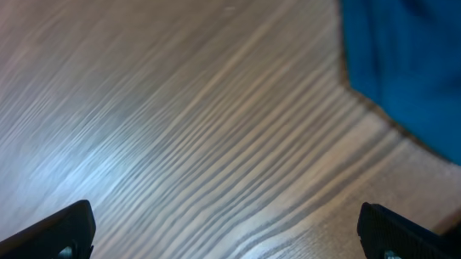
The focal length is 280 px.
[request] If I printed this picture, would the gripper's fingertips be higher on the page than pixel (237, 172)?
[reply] No.
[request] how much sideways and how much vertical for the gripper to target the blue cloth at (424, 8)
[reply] 13.1 cm right and 5.9 cm up.
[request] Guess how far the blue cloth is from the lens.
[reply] 18.7 cm.
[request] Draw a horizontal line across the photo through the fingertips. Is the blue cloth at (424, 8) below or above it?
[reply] Above.
